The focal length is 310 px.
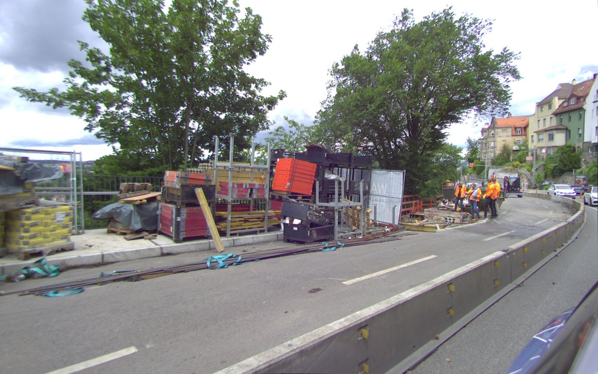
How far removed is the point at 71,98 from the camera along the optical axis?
339 inches

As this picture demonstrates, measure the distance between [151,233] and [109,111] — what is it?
19.7ft

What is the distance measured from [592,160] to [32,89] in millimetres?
78246

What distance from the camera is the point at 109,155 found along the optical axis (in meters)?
11.0

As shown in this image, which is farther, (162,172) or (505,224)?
(505,224)

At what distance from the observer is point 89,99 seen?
10.4 metres

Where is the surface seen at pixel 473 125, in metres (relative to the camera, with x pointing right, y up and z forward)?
(14.30, 4.50, 24.78)

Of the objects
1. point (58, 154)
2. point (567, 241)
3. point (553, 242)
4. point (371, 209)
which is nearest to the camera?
point (553, 242)

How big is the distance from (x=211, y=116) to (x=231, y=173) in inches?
171

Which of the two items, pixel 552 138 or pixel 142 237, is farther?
pixel 552 138

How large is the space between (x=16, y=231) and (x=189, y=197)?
2.90 meters

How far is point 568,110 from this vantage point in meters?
65.6

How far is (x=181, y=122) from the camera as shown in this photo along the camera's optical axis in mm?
11968

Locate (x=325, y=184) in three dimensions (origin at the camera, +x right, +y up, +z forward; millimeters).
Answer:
(983, -47, 9799)

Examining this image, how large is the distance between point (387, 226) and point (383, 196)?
178 centimetres

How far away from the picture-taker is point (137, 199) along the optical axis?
7040 mm

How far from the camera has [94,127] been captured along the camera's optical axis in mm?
10428

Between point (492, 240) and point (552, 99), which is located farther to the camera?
point (552, 99)

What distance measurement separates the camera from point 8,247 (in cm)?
520

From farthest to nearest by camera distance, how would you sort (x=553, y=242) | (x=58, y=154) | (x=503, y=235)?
1. (x=503, y=235)
2. (x=58, y=154)
3. (x=553, y=242)

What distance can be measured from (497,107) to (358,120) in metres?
11.8

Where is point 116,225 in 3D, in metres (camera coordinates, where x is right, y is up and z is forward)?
(-4.22, -0.96, 7.32)

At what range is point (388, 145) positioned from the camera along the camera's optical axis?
20489 millimetres
